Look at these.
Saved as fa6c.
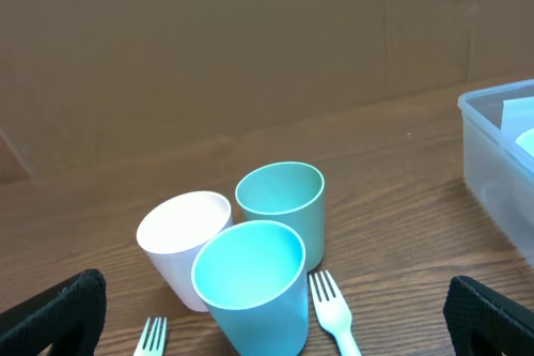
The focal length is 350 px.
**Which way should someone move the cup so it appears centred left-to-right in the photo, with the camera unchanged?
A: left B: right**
B

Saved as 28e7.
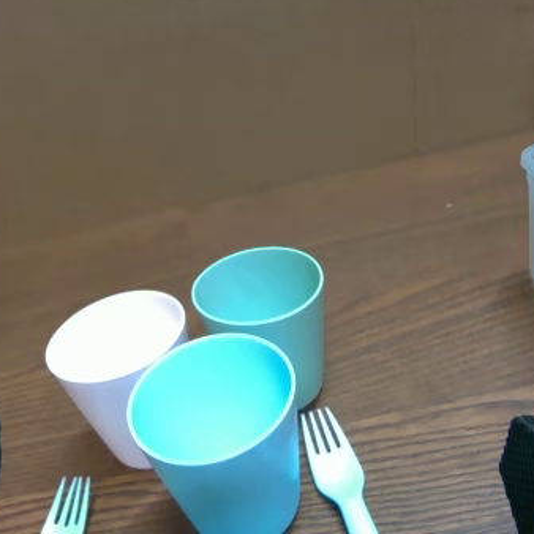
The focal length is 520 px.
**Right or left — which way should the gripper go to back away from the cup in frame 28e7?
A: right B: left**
A

